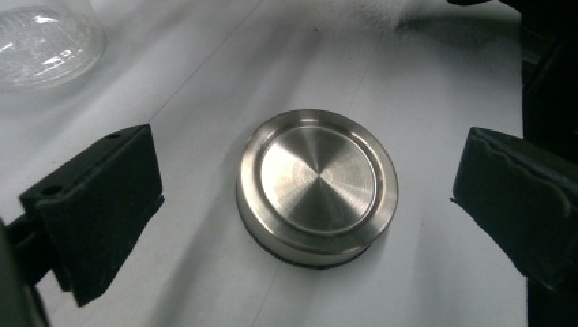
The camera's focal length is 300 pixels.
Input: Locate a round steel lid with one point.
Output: (316, 184)
